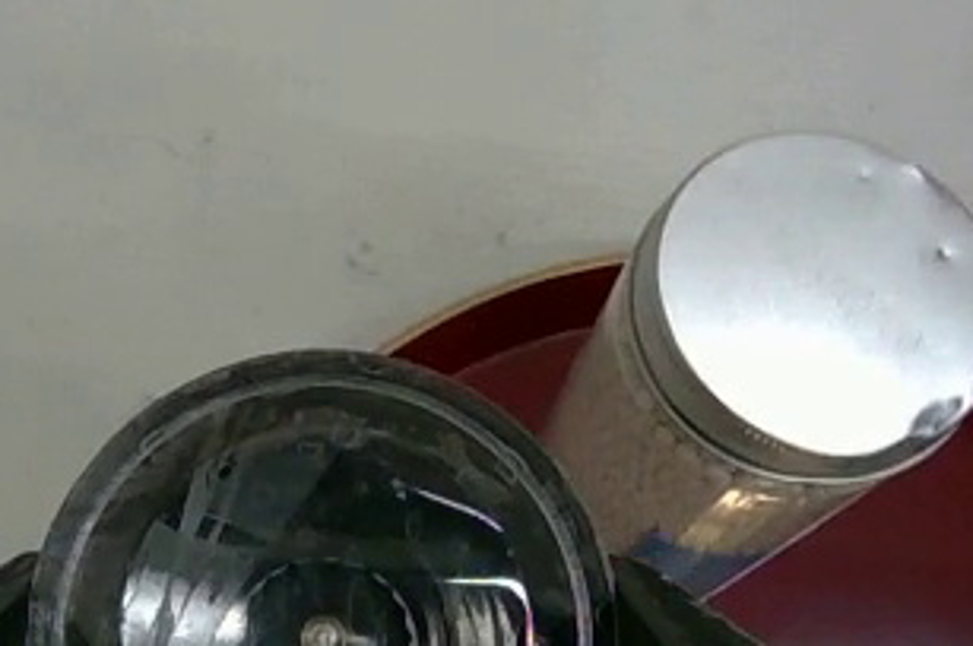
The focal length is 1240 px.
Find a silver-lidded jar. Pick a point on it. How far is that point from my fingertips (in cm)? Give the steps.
Where the fingertips would meet: pixel (330, 586), depth ≈ 14.9 cm
Silver-lidded jar: pixel (797, 337), depth ≈ 19.1 cm
Ahead = object depth - fingertip depth = 19.1 - 14.9 = 4.2 cm
Right of the fingertips ≈ 7.1 cm
Down from the fingertips ≈ -3.4 cm
Distance = √(ahead² + right² + down²) = √(4.2² + 7.1² + (-3.4)²) = 8.9 cm
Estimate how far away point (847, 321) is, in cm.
19.3
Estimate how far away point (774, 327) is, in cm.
19.2
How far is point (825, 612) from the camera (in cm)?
33.3
